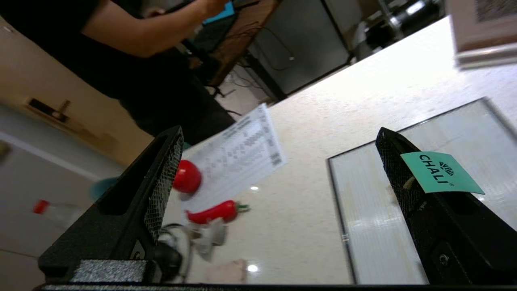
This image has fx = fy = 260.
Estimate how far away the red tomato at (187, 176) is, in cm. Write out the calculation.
Physical size ≈ 6.9 cm
Edge pixels: (183, 192), (192, 163)
Size in the image = √((192 − 183)² + (192 − 163)²) = 30 px
Distance = focal length × physical size / size in the image = 260 × 6.9 / 30 = 59.8 cm
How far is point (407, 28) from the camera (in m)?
1.061
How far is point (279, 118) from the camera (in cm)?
58.3
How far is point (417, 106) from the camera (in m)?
0.398
